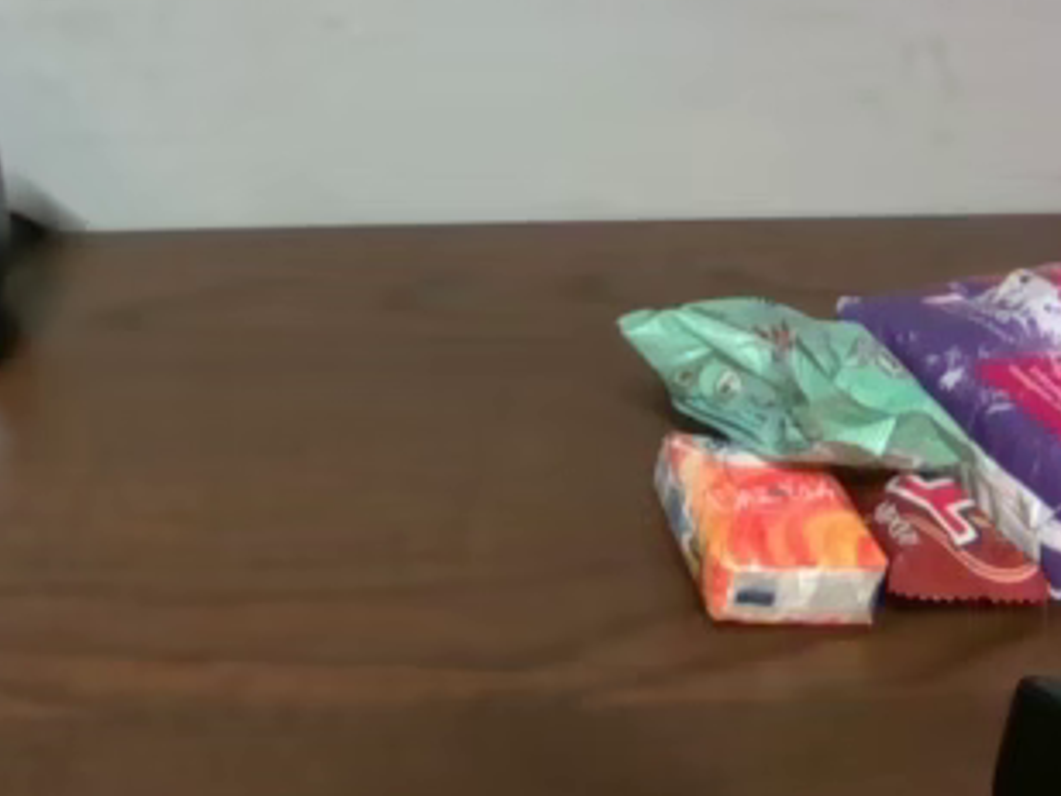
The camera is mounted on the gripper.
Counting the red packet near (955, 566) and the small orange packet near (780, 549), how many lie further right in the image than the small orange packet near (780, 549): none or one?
One

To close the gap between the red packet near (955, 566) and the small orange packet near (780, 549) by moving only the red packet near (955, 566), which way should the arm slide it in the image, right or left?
Left

